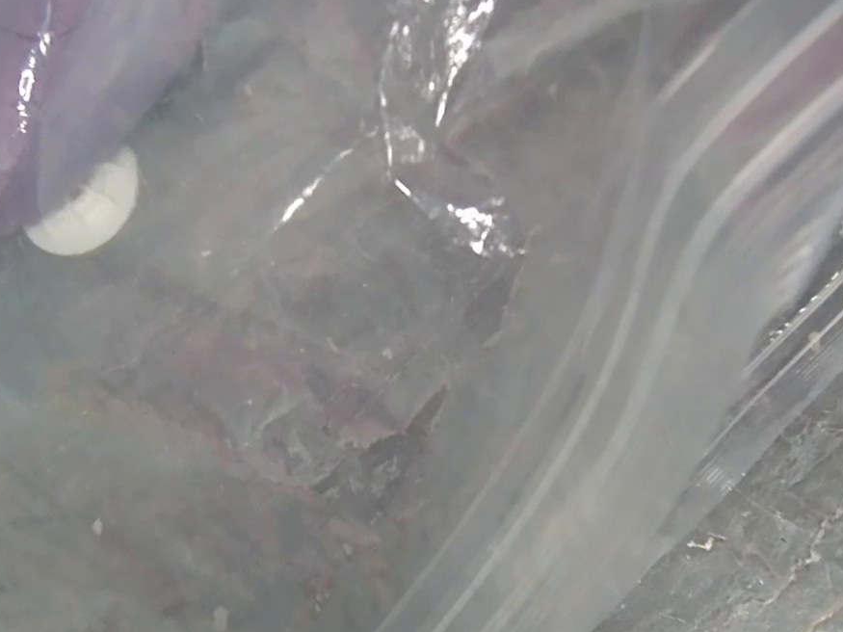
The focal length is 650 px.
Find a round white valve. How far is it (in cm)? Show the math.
Pixel: (89, 209)
Opposite edges: (48, 252), (139, 171)
Apparent size = √((139 − 48)² + (252 − 171)²) = 122 px
Actual size ≈ 4.9 cm
Depth = focal length × actual size ÷ apparent size = 650 × 4.9 ÷ 122 = 26.1 cm
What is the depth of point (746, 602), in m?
0.202
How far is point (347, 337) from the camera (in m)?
0.240
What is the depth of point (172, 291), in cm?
25.6
